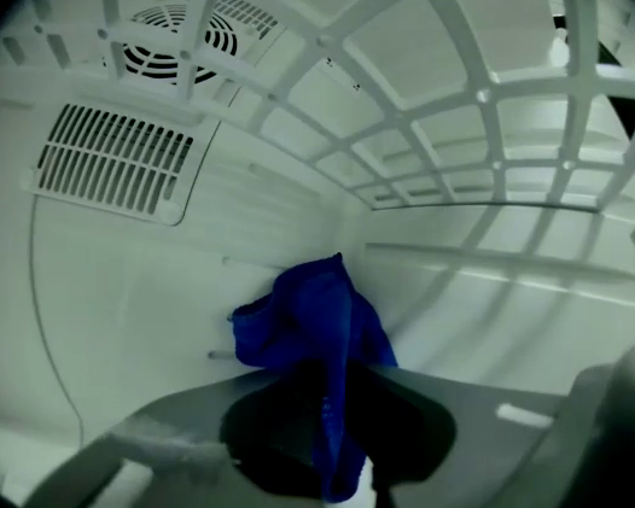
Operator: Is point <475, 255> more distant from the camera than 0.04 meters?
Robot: Yes
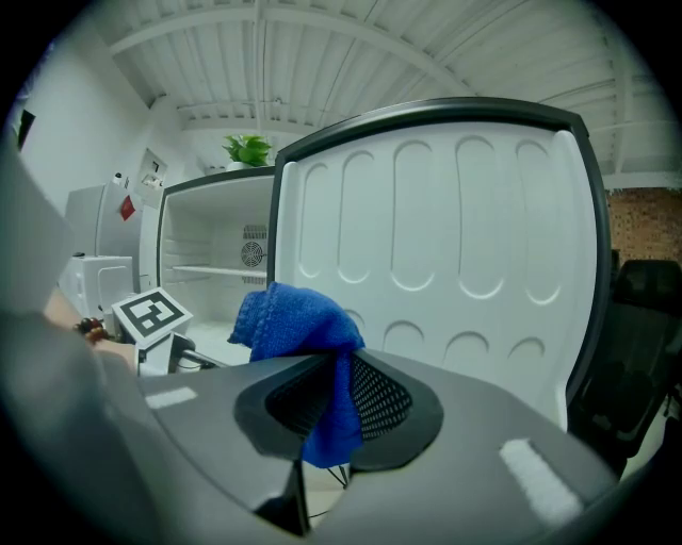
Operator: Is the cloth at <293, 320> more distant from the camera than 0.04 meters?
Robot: Yes
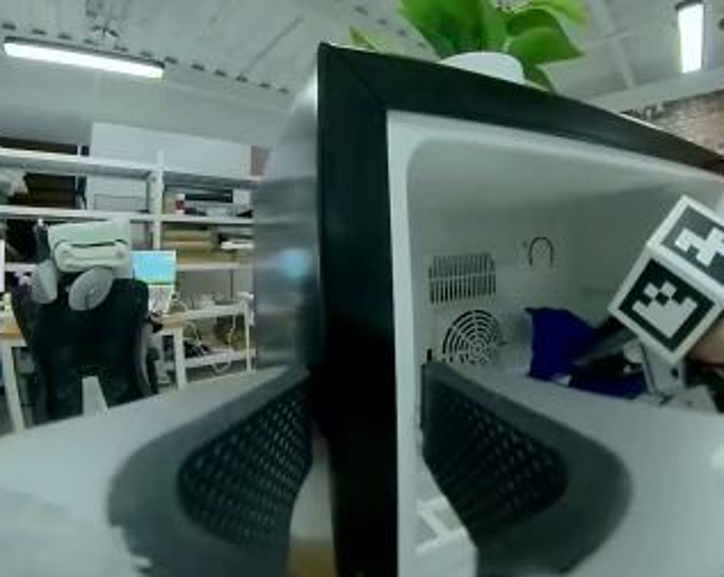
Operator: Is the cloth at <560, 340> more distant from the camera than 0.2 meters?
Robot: Yes
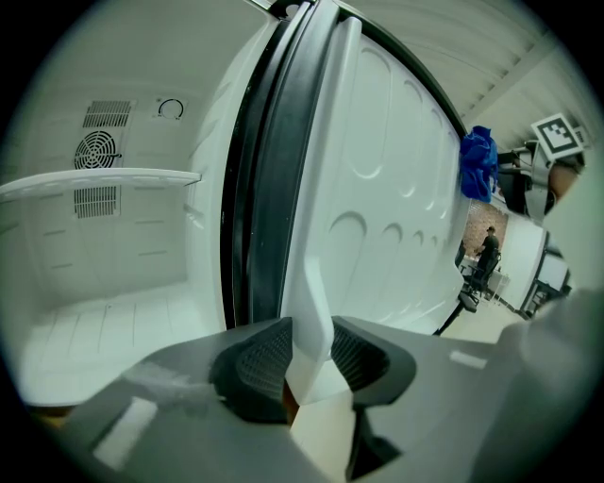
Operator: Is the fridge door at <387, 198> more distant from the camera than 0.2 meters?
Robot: No
